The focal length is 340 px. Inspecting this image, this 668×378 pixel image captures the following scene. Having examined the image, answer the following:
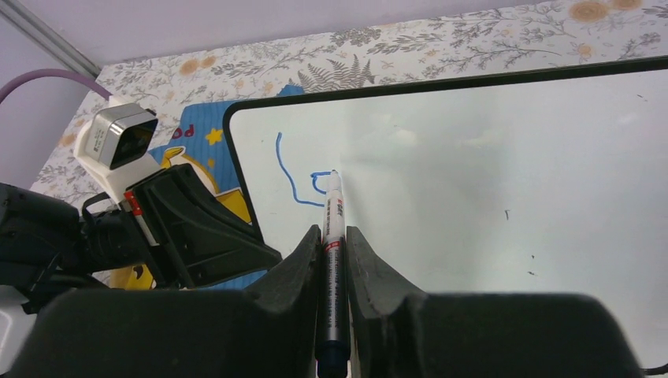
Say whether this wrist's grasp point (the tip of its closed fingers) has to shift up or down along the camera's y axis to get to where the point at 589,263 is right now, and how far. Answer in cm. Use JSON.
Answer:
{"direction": "down", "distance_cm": 2.6}

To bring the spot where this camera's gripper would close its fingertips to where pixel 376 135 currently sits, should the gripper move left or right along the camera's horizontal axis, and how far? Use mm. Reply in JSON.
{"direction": "right", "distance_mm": 25}

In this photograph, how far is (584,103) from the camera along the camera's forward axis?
16.9cm

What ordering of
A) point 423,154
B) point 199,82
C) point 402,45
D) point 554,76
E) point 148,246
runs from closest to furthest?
point 554,76, point 423,154, point 148,246, point 402,45, point 199,82

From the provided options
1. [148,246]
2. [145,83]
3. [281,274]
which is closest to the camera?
[281,274]

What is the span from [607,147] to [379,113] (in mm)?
121

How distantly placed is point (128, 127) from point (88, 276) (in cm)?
16.1

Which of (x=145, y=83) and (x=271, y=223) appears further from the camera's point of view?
(x=145, y=83)

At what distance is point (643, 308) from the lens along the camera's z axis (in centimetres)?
21.3

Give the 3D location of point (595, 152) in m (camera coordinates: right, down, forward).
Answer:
(0.136, -0.021, 0.178)

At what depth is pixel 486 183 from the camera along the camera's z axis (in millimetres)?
205

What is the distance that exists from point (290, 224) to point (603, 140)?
20.5 centimetres

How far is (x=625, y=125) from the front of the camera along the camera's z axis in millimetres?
168

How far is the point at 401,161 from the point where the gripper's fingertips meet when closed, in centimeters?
8.6

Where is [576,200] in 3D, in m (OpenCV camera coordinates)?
(0.137, 0.004, 0.193)

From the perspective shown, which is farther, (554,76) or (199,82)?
(199,82)

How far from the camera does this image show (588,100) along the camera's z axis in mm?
168

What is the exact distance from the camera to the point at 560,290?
22.5cm

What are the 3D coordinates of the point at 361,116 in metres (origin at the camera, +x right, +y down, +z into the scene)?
(0.015, -0.047, 0.207)

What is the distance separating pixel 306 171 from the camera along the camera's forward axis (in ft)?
0.785

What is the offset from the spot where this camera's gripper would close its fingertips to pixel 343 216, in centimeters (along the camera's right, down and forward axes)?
(0.3, -0.8, 0.6)

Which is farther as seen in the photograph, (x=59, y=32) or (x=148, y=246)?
(x=59, y=32)

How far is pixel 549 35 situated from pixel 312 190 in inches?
15.29

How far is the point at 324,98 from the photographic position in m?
0.210

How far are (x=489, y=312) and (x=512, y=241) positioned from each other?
211mm

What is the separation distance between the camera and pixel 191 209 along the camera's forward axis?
0.273 m

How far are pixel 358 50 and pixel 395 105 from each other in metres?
0.351
